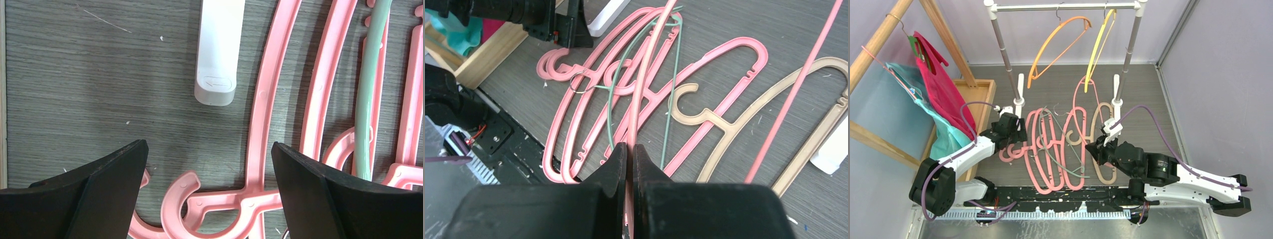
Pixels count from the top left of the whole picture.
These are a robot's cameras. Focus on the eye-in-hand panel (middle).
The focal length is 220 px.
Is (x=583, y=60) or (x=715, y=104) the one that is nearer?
(x=715, y=104)

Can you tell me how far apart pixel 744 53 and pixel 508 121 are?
0.499 meters

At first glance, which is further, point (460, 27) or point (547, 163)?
point (460, 27)

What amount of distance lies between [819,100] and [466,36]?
0.770 metres

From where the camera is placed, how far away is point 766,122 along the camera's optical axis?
354mm

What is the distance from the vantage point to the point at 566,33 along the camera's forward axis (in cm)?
35.5

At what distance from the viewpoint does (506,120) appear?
461 mm

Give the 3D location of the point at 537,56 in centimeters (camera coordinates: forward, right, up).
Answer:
(50.8, -22.8, 15.5)

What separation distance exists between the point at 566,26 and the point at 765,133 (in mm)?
371

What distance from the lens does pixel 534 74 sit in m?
0.492

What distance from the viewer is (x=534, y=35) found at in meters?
0.374

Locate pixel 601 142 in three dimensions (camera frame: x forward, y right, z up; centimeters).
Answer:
(40.2, -6.0, -3.7)

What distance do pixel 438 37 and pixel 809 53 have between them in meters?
0.836

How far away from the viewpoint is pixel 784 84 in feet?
1.181

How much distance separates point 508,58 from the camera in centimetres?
52.7

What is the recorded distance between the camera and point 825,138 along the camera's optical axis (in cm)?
32.4

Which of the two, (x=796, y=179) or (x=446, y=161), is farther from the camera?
(x=446, y=161)
